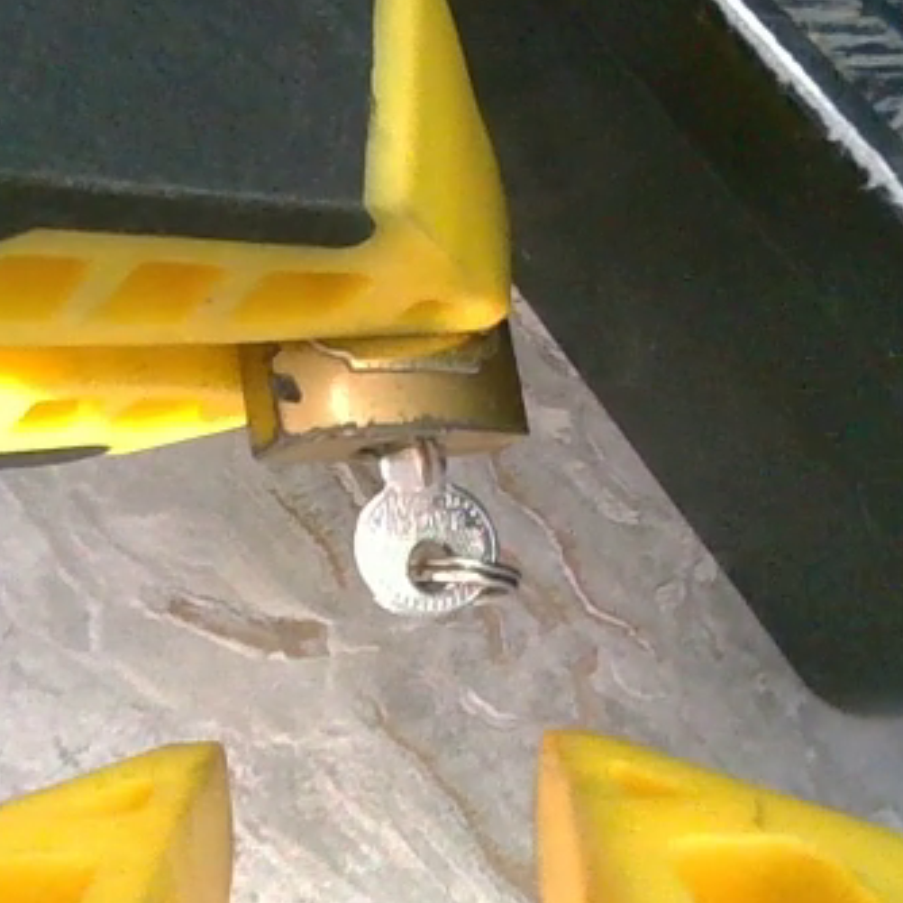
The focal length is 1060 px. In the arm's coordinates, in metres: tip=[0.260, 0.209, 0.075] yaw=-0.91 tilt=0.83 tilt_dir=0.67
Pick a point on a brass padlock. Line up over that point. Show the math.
Brass padlock: pixel (385, 398)
Spot straight below the gripper: (388, 802)
Offset right in the picture ≈ 0.001 m
Offset up in the picture ≈ 0.035 m
Picture right, in the arm's axes = (cos(yaw), sin(yaw)) = (cos(-0.91), sin(-0.91)) = (0.614, -0.790)
Picture up, in the arm's axes = (-sin(yaw), cos(yaw)) = (0.790, 0.614)
Move = offset right × picture right + offset up × picture up = 0.001 × (0.614, -0.790) + 0.035 × (0.790, 0.614) = (0.028, 0.021) m
Target = tip + move = (0.260, 0.209) + (0.028, 0.021) = (0.288, 0.230) m
Distance to move = √(0.028² + 0.021²) = 0.035 m
Already lined up (within 0.02 m)? 0.035 ≥ 0.02, so no
